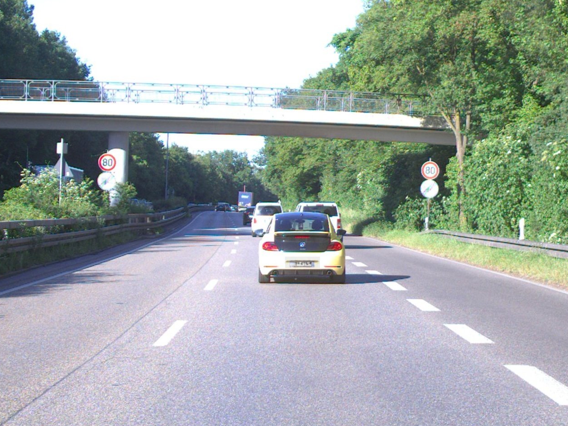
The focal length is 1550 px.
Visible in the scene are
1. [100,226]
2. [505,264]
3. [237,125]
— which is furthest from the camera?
[237,125]

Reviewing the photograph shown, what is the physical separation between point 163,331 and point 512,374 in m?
6.41

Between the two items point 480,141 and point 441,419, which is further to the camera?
point 480,141

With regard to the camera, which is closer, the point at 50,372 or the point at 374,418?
the point at 374,418

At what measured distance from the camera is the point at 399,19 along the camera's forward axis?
212 feet

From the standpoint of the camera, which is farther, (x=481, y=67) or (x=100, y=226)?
(x=481, y=67)

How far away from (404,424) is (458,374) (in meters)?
3.52

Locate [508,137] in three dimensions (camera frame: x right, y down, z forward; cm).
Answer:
(908, -303, 6242)

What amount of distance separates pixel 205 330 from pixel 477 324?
3.91 m

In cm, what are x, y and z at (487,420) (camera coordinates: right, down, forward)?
(152, 154, 1155)

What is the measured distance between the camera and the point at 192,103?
245ft

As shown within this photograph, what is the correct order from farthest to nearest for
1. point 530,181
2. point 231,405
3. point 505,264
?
point 530,181 > point 505,264 > point 231,405

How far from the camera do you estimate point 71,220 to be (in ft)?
150

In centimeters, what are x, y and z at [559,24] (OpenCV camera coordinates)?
(846, -575, 4746)

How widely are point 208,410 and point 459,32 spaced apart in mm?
48937

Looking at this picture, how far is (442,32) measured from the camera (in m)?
61.6

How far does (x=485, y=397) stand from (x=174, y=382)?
297 cm

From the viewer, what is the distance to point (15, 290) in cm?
2845

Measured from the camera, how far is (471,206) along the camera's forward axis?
72370mm

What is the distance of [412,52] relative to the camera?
6351cm

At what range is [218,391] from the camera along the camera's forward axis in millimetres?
13334

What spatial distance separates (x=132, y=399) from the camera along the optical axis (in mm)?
12955

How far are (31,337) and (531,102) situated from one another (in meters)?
52.1
